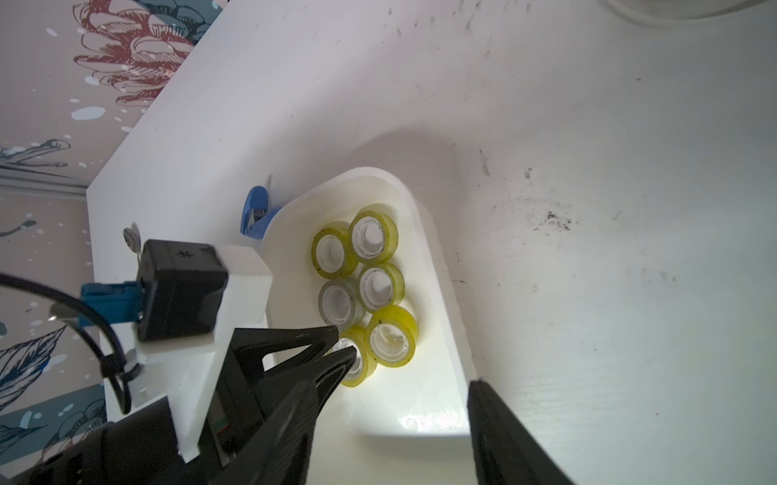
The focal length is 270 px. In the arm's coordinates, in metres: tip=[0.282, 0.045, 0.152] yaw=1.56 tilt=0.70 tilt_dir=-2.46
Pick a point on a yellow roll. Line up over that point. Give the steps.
Yellow roll: pixel (392, 329)
Going straight down, the gripper lands at: (474, 316)
Gap right in the picture ≈ -0.064 m
Gap up in the picture ≈ -0.013 m
Picture right, in the arm's axes = (cos(yaw), sin(yaw)) = (cos(1.56), sin(1.56)) = (0.011, 1.000)
Picture up, in the arm's axes = (-sin(yaw), cos(yaw)) = (-1.000, 0.011)
Move = gap right × picture right + gap up × picture up = -0.064 × (0.011, 1.000) + (-0.013) × (-1.000, 0.011) = (0.012, -0.064) m
Target = tip + move = (0.282, 0.045) + (0.012, -0.064) = (0.294, -0.019) m
Distance to move = √(0.012² + (-0.064)²) = 0.065 m
Lined up before the move (within 0.02 m)? 0.065 ≥ 0.02, so no
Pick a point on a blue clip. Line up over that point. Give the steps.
Blue clip: pixel (257, 201)
Going straight down, the gripper lands at: (474, 316)
Gap right in the picture ≈ -0.252 m
Gap up in the picture ≈ 0.107 m
Picture right, in the arm's axes = (cos(yaw), sin(yaw)) = (cos(1.56), sin(1.56)) = (0.011, 1.000)
Picture up, in the arm's axes = (-sin(yaw), cos(yaw)) = (-1.000, 0.011)
Move = gap right × picture right + gap up × picture up = -0.252 × (0.011, 1.000) + 0.107 × (-1.000, 0.011) = (-0.110, -0.251) m
Target = tip + move = (0.282, 0.045) + (-0.110, -0.251) = (0.172, -0.206) m
Distance to move = √((-0.110)² + (-0.251)²) = 0.274 m
Lined up before the move (within 0.02 m)? 0.274 ≥ 0.02, so no
